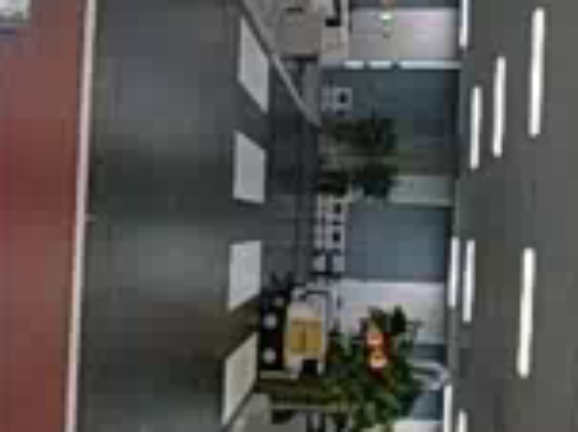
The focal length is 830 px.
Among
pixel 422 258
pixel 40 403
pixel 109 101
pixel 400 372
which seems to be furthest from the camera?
pixel 422 258

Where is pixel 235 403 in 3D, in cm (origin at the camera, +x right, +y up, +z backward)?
(-48.8, -162.4, -722.6)

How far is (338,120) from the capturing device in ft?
35.951

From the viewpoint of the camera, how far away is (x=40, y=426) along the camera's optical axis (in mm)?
2879

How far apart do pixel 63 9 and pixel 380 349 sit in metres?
7.138

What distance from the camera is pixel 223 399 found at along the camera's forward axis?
6.614 metres

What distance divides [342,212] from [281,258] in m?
1.123

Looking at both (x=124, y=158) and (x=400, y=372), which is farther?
(x=400, y=372)

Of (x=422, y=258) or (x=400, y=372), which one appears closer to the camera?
(x=400, y=372)

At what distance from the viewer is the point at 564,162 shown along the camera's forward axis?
7467 millimetres

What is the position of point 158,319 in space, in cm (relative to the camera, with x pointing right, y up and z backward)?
(-71.4, -55.9, -445.2)

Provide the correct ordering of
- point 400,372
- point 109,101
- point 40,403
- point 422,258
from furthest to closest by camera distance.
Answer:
point 422,258
point 400,372
point 109,101
point 40,403

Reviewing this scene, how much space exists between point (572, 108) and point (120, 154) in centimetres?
476.1

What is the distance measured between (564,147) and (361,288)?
3953 mm

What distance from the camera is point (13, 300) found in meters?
2.619

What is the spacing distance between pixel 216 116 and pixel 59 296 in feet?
10.115

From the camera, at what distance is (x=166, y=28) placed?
443.6cm

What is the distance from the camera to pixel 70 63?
3.038 meters

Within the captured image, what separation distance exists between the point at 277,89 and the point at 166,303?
4.859 metres

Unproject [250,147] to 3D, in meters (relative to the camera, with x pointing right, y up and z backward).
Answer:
(-0.370, 0.620, -7.505)

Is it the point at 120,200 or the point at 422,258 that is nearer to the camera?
the point at 120,200

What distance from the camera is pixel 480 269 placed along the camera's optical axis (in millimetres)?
10122

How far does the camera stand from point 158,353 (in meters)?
4.475
